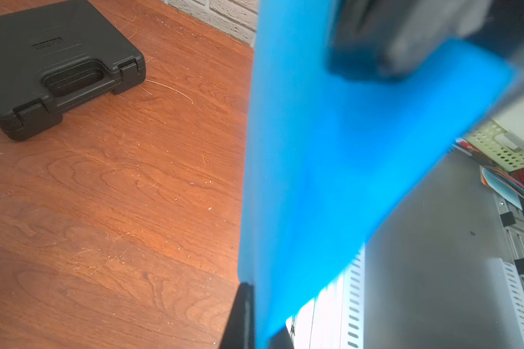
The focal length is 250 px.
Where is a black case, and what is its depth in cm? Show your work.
Location: (37, 61)
Endpoints: (18, 11), (67, 112)
Size in the image = √((67 - 18)² + (112 - 11)²) = 112 px
Actual size ≈ 19.2 cm
Distance from the camera = focal length × actual size / size in the image = 250 × 19.2 / 112 = 42.9 cm
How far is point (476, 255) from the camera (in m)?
0.559
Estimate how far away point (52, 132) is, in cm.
40.3
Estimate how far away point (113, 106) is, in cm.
46.1
